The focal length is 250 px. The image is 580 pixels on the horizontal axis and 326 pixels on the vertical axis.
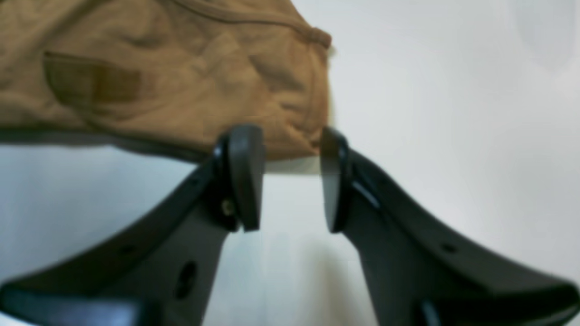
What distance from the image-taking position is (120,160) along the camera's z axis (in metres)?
0.17

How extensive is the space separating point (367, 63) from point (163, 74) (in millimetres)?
151

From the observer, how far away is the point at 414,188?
0.18 meters

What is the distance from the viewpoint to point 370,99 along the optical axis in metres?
0.19

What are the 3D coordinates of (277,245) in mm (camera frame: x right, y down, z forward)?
(-9, 54, 162)

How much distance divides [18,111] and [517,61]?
0.37 meters

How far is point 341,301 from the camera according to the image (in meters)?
0.16

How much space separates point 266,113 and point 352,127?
2.55 inches

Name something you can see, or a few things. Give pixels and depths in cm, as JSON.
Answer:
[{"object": "t-shirt", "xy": [173, 86], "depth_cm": 17.2}, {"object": "table", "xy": [453, 136], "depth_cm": 18.7}]

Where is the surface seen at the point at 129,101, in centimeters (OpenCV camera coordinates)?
(-10.9, -4.2, 16.8)

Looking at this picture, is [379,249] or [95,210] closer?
[379,249]

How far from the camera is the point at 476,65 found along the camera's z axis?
0.20m

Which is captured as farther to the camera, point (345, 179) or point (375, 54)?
point (375, 54)

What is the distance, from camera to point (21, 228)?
6.04 inches

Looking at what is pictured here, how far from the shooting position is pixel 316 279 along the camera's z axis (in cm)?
16.0

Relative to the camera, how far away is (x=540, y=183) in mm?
186

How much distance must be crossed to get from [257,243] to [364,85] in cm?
13.9
